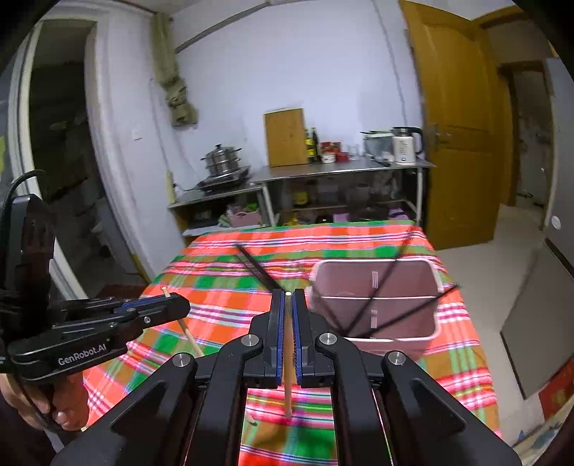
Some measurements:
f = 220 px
Which is nearer to the camera, would you say: pixel (280, 86) or pixel (426, 131)?
1) pixel (280, 86)
2) pixel (426, 131)
Answer: 2
Need the closer of pixel (322, 265) and pixel (328, 146) to the camera.
1) pixel (322, 265)
2) pixel (328, 146)
Answer: 1
Not the pixel distance, the real one: how far is pixel (348, 167) from pixel (222, 294)?
1) 1.12 metres
2) 1.74 metres
3) 4.20 metres
4) 2.71 metres
Answer: 1
